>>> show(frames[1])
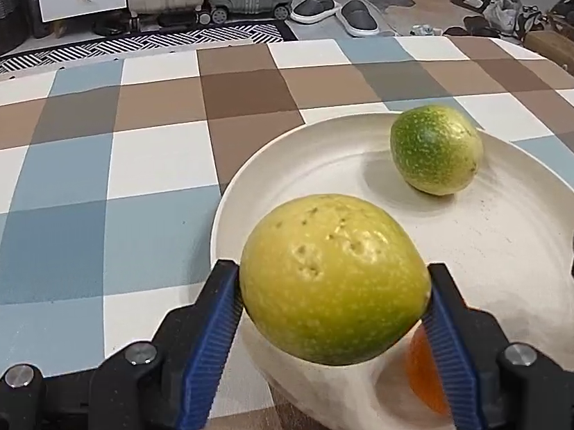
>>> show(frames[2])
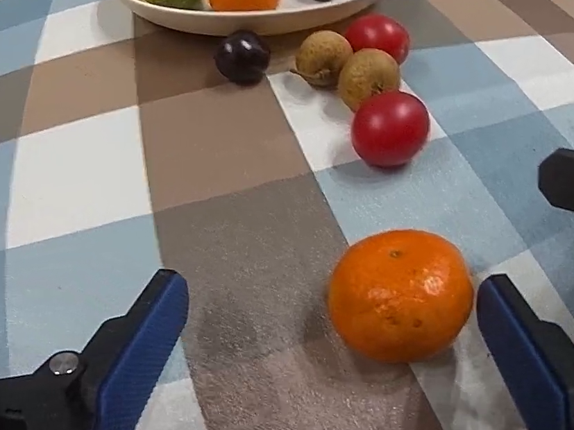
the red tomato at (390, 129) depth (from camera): 15.8 centimetres
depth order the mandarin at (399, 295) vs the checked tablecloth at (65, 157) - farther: the checked tablecloth
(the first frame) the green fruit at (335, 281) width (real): 4.6 centimetres
